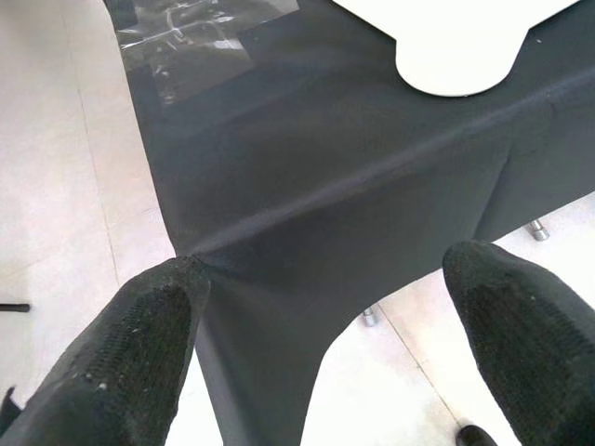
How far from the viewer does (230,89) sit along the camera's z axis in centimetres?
25.1

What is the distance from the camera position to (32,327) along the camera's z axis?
0.86 metres

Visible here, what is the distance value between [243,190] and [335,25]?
0.15 metres

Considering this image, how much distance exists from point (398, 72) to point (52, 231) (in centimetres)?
102.7

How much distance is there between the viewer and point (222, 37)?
11.09 inches

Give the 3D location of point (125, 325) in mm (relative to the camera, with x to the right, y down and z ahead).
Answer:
(-31, 18, 66)

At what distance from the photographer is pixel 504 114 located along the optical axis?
201 mm

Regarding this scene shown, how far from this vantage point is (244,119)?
234mm

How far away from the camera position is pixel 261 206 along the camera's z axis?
0.658 feet

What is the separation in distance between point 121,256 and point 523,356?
38.19 inches

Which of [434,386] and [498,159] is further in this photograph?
[434,386]

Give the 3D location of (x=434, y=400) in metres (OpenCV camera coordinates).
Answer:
(0.251, 0.333, 0.708)

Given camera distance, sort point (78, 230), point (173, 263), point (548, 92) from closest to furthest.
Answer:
point (173, 263) < point (548, 92) < point (78, 230)

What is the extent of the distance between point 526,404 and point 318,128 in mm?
180

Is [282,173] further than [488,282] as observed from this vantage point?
Yes

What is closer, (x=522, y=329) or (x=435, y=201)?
(x=522, y=329)

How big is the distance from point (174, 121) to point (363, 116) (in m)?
0.12

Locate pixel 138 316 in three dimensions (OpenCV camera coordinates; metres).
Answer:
(-0.030, 0.017, 0.069)

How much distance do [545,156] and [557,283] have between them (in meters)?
0.19

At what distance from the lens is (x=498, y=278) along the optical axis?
7.7cm

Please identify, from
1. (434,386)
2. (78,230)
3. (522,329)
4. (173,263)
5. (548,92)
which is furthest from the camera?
(78,230)

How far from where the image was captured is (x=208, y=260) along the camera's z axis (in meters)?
0.20

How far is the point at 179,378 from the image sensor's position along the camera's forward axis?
8.0 centimetres
